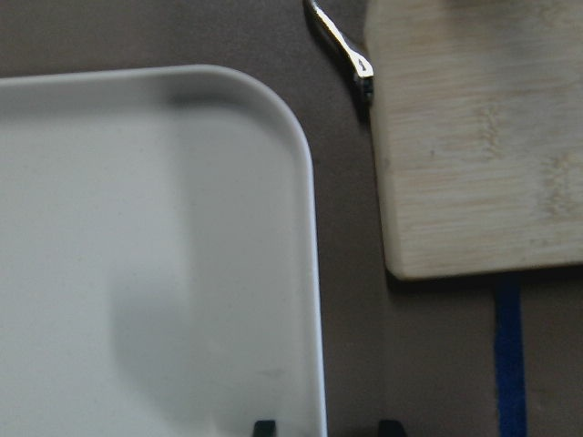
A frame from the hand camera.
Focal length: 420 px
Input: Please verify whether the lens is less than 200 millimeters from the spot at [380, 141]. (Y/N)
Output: Y
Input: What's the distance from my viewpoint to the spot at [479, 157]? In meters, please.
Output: 0.13 meters or so.
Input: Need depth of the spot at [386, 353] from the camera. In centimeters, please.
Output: 15 centimeters.
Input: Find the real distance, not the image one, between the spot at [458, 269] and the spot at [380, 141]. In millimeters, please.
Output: 46 millimeters or so.
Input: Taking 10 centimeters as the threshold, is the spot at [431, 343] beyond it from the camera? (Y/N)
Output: Y
